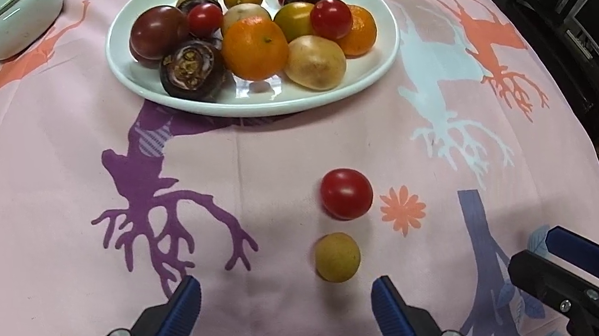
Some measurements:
Tell me how wide the red tomato @ (x=345, y=189) is. Measure in mm. Just the number. 31
What distance separates the red tomato @ (x=345, y=189) from the camera in mm? Just the number. 164
What's the spatial distance between the red tomato @ (x=345, y=189) and the small round tan fruit @ (x=315, y=65) in mm? Just the number. 87
